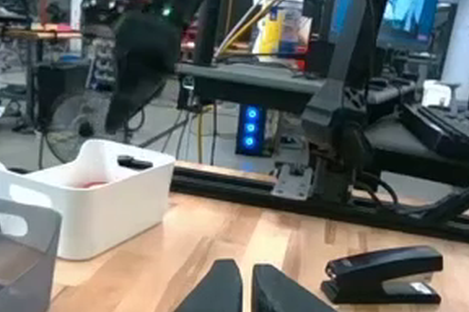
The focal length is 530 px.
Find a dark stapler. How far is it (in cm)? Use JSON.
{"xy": [380, 277], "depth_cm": 52.9}
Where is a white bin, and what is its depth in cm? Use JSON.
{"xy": [113, 210], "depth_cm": 59.5}
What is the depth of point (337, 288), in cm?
52.6
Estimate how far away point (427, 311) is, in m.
0.54
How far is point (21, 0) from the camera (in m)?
3.80
